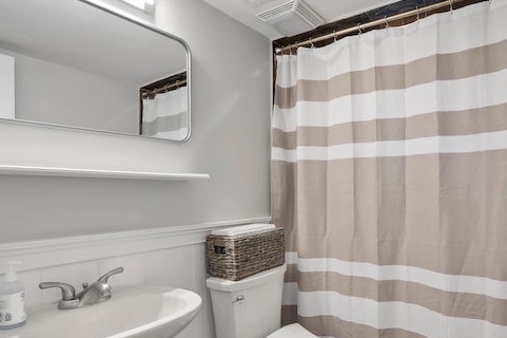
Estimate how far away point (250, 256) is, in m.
1.504
